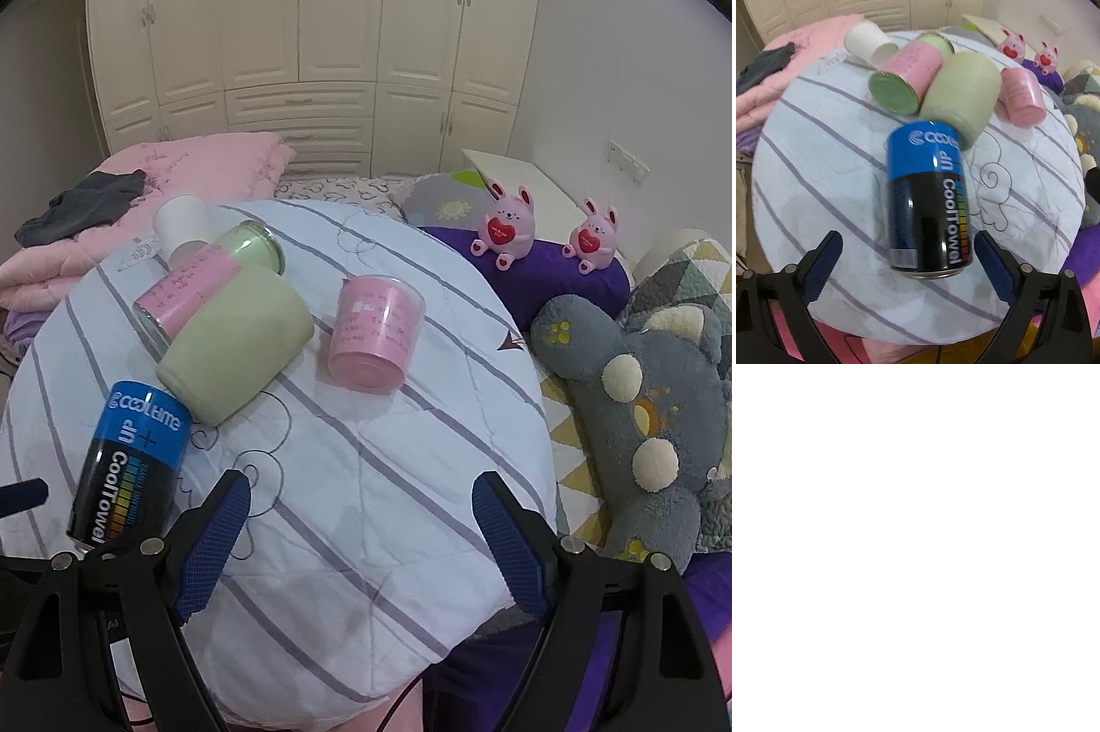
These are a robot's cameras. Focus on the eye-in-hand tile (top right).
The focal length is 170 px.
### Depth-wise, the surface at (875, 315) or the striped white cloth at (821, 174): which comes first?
the surface at (875, 315)

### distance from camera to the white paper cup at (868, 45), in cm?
19 centimetres

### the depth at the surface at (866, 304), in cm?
12 centimetres

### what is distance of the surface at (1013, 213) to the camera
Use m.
0.15 metres

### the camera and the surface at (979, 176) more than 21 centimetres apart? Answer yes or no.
no

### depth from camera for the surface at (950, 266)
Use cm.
9 centimetres

